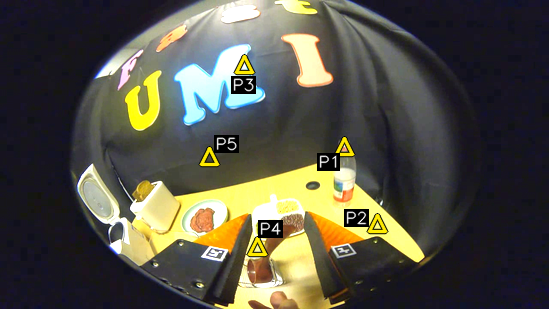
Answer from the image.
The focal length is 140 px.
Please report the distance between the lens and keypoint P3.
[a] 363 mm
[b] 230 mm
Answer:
[a]
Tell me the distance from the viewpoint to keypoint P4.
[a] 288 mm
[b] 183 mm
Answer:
[a]
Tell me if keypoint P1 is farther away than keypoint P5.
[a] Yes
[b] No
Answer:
[b]
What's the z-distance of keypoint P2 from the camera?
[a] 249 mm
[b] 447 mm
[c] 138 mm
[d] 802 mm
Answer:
[a]
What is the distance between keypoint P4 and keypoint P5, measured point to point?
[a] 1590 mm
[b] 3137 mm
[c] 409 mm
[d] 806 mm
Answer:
[c]
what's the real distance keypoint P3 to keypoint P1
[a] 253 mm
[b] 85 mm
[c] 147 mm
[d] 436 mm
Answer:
[d]
